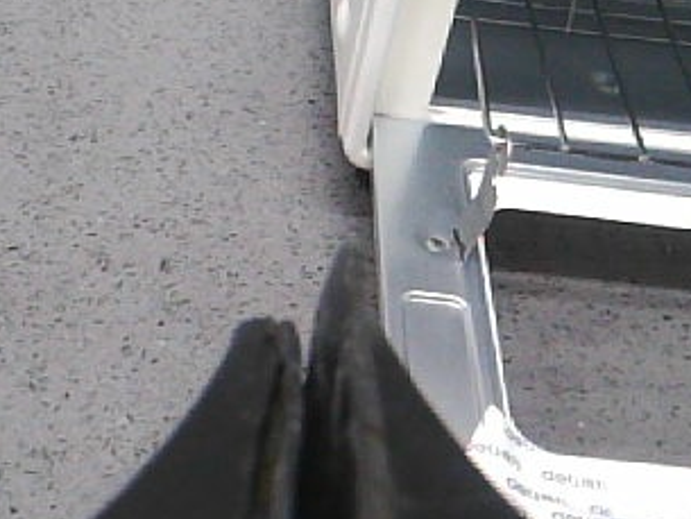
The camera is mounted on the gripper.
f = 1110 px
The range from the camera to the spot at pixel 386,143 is 14 inches.
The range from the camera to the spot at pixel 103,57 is 17 inches.
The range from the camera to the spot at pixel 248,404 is 4 inches.
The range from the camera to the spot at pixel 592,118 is 15 inches.
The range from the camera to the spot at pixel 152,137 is 16 inches.
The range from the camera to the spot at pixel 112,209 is 14 inches.
